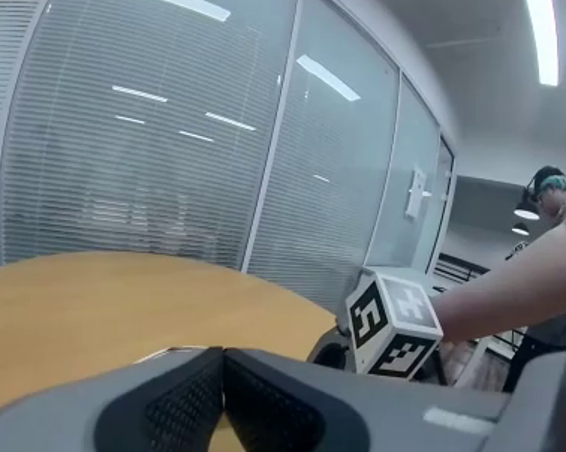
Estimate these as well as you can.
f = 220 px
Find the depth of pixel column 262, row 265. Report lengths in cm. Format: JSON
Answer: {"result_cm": 117.7}
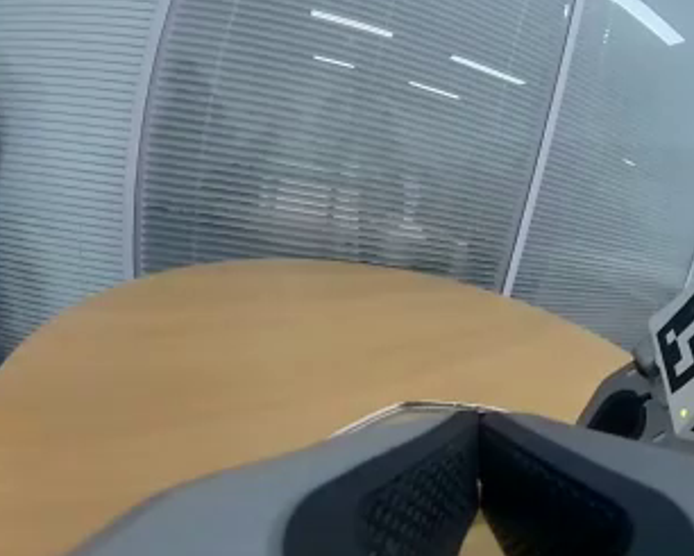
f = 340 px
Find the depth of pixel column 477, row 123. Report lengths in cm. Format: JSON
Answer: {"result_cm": 85.6}
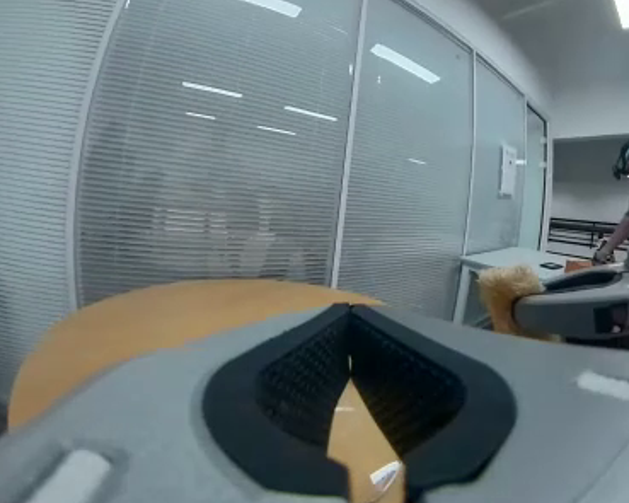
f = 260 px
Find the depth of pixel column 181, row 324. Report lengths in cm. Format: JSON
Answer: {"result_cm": 66.5}
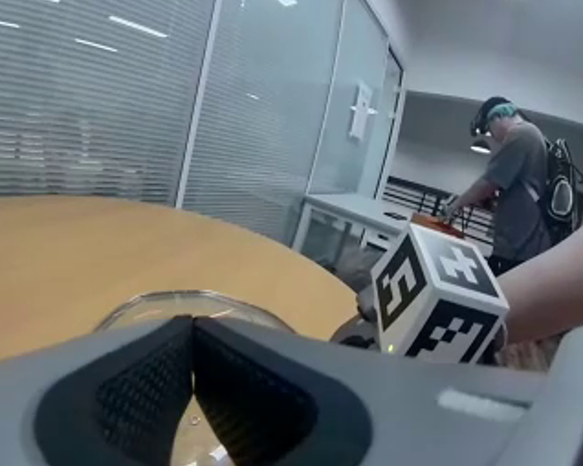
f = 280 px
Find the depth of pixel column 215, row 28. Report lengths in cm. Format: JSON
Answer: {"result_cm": 90.5}
